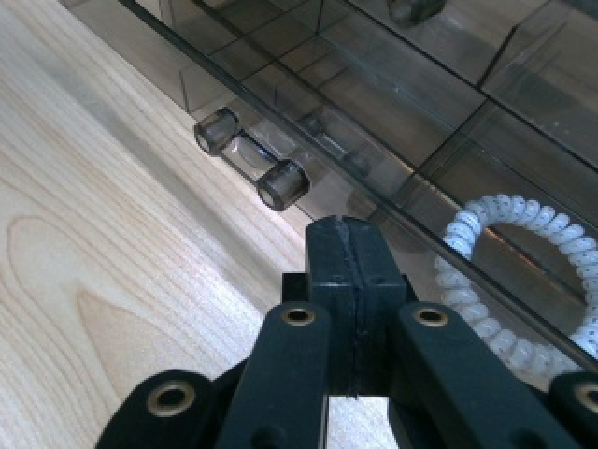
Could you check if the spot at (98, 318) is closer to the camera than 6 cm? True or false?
False
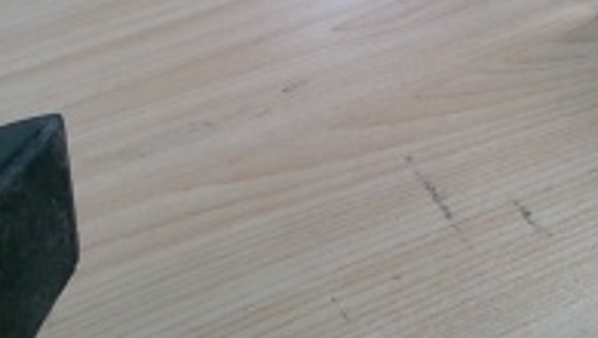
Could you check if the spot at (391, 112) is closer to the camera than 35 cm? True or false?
True
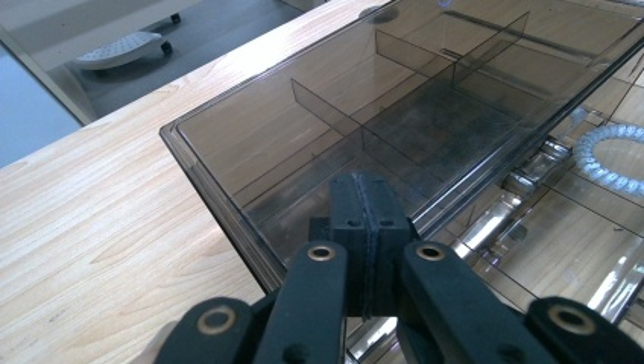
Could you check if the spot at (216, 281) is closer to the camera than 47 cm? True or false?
True
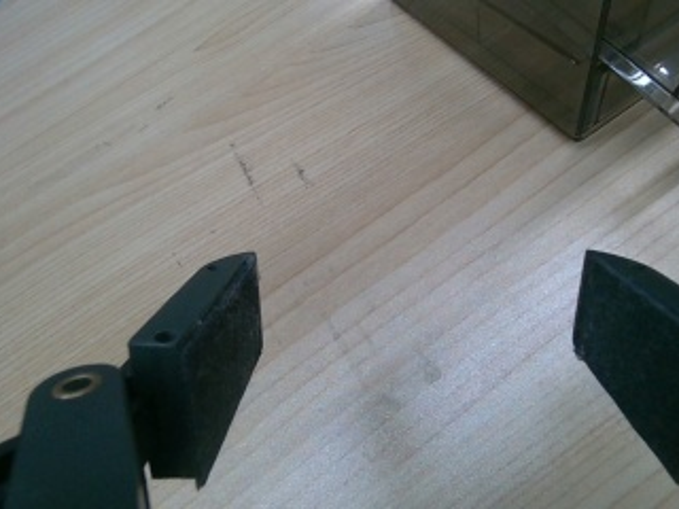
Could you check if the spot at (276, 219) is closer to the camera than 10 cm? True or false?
False
